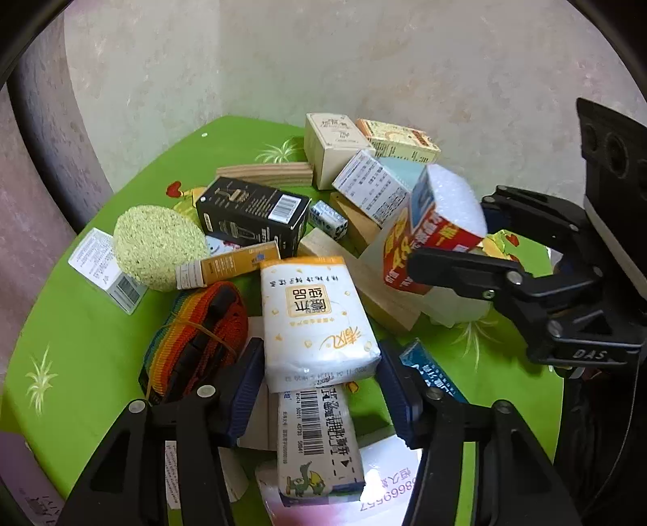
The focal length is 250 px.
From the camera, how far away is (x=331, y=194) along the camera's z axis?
22.4 cm

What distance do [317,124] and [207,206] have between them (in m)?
0.15

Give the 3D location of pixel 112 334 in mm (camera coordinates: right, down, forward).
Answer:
(-170, 46, 147)

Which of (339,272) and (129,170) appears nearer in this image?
(339,272)

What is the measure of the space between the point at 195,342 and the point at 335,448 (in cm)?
8.4

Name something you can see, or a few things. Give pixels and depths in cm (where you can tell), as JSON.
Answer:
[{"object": "barcode box", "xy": [319, 441], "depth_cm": 9.0}, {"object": "green round sponge", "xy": [157, 247], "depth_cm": 14.6}, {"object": "white tissue pack", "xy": [315, 319], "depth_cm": 11.2}, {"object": "green table", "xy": [81, 331]}, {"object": "wooden slat", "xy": [265, 174], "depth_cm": 23.2}, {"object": "black box", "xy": [252, 213], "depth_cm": 17.3}]

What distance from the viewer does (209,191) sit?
0.599 feet

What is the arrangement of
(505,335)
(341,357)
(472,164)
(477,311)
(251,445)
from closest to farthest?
(341,357)
(251,445)
(477,311)
(505,335)
(472,164)

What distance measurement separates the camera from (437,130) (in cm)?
26.0

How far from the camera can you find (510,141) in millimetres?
215

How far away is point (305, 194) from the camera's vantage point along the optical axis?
0.812 ft

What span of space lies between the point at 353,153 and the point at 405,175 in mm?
61

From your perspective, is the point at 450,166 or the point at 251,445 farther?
the point at 450,166

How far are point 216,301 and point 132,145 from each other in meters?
0.28

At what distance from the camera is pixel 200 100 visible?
28.3cm

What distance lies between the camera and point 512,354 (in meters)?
0.18

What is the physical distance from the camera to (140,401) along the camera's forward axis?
0.06 meters

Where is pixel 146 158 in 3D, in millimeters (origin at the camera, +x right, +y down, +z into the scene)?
(-238, -165, 251)
